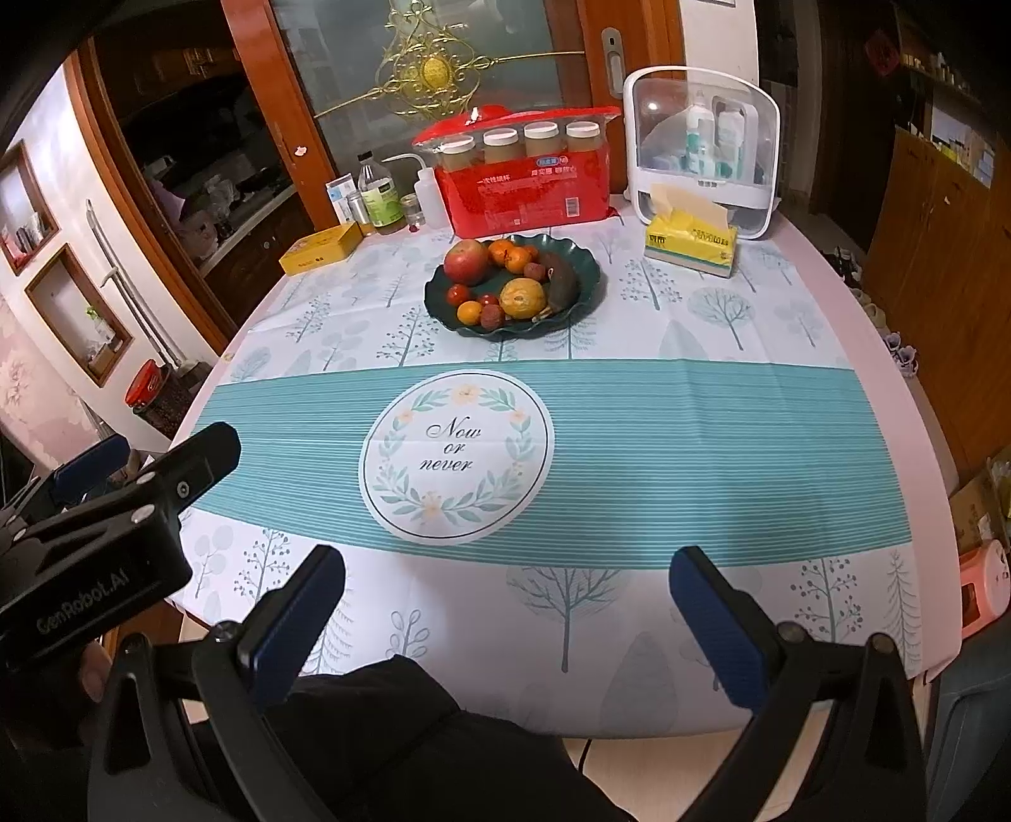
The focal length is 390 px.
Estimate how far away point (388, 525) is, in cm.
34.2
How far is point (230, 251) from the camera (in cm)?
118.2
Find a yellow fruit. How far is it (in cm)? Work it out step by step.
Location: (521, 298)
Edges: (503, 309), (541, 286)
Size in the image = √((541 − 503)² + (309 − 286)²) = 44 px
Physical size ≈ 5.2 cm
Depth = focal length × physical size / size in the image = 390 × 5.2 / 44 = 46.1 cm
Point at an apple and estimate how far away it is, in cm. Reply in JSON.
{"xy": [465, 263], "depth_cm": 49.4}
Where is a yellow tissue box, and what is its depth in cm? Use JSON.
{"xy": [335, 243], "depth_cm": 67.5}
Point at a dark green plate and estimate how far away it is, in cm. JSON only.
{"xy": [581, 261], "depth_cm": 50.1}
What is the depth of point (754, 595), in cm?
24.4
